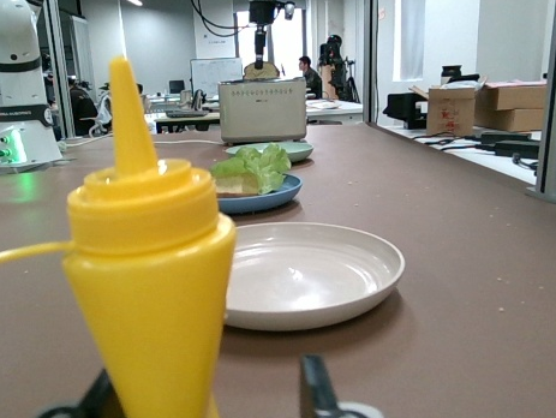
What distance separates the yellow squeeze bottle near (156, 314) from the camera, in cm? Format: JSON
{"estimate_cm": 10.1}
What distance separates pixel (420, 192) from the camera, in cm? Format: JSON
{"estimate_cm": 71.1}
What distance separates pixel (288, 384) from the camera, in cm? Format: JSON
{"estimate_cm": 26.7}
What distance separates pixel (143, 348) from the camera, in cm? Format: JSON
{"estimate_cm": 10.4}
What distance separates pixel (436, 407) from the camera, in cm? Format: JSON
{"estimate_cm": 24.8}
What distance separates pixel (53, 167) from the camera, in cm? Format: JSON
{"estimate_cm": 106.0}
